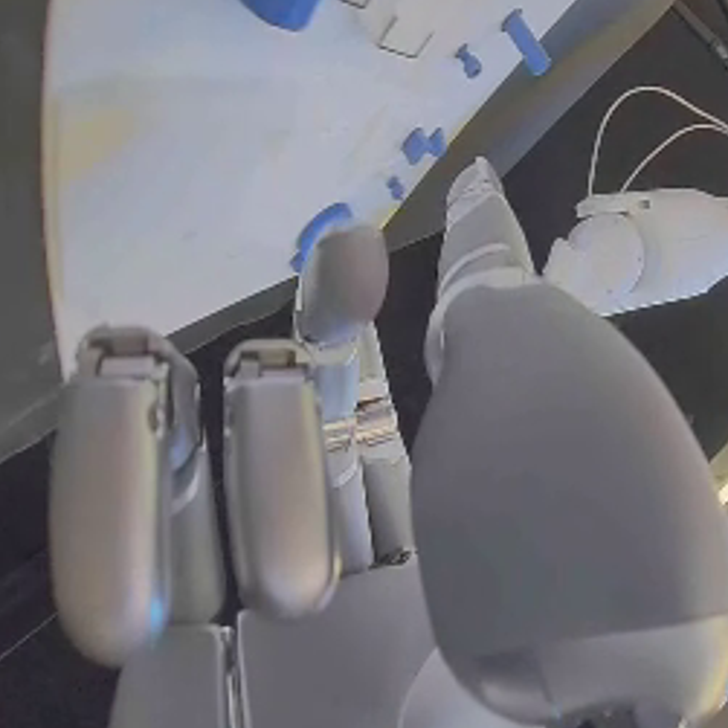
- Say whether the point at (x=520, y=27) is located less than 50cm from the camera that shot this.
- Yes.
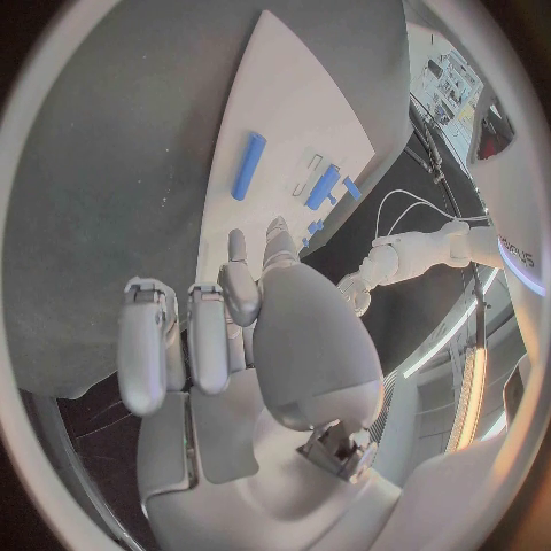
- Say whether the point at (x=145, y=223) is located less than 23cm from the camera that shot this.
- Yes.
